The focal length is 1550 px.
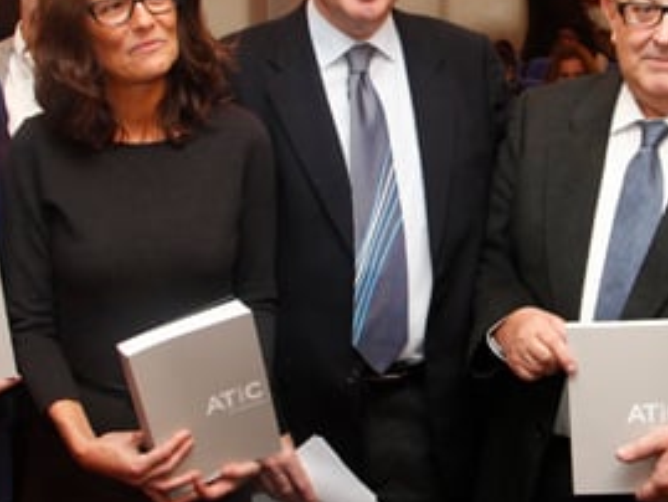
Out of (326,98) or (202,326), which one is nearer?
(202,326)

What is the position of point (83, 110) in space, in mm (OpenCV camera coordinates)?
(-379, -215, 2431)

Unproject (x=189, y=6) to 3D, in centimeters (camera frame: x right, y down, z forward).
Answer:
(-23, -39, 254)

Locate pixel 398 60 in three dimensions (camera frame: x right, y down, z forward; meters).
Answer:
(0.11, -0.33, 2.72)

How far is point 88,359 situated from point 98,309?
84 mm

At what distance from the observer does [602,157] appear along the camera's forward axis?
2.47 metres

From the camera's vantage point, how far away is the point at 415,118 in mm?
2688

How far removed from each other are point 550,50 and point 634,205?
7523mm

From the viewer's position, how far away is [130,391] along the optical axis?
92.1 inches

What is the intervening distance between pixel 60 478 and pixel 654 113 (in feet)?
3.65

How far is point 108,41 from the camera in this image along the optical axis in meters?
2.44

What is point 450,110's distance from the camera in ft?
8.83

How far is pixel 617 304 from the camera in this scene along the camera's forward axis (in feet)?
7.85

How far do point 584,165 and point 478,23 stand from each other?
34.0 feet

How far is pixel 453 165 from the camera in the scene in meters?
2.65

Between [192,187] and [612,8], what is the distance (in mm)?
711

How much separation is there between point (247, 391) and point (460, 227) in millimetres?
514

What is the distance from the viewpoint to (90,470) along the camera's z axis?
249 centimetres

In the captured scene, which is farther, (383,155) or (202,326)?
(383,155)

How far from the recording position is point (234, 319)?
2272mm
